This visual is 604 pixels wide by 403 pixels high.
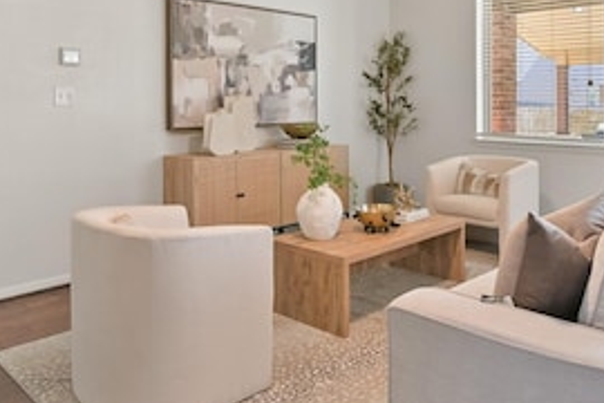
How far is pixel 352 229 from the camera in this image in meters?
3.57

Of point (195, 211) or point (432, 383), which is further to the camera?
point (195, 211)

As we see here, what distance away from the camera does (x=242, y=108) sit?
15.3 ft

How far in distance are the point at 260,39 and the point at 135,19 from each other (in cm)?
115

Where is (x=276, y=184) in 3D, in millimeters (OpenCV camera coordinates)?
(-196, -168, 4777)

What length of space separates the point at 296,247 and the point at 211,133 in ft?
5.15

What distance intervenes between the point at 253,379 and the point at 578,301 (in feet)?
4.32

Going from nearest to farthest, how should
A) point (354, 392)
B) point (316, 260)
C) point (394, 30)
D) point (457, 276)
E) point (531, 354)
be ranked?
point (531, 354), point (354, 392), point (316, 260), point (457, 276), point (394, 30)

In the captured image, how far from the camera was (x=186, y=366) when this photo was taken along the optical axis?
233 centimetres

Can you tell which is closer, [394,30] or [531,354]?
[531,354]

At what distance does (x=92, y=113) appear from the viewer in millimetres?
4064

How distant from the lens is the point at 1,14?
3.54m

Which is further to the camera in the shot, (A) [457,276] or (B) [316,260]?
(A) [457,276]

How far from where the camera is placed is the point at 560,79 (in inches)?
193

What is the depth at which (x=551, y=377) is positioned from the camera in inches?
68.0

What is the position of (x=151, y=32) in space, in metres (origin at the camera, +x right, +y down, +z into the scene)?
(-1.12, -1.27, 4.25)

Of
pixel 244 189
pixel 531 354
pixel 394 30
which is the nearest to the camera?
pixel 531 354

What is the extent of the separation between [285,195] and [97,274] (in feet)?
8.61

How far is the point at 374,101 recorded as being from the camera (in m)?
6.07

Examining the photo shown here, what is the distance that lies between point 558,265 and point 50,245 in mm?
3240

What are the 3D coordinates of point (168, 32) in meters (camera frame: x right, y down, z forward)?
(-1.00, -1.29, 4.30)

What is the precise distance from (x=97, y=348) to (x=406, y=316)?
3.91 feet

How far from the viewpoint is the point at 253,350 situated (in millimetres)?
2550
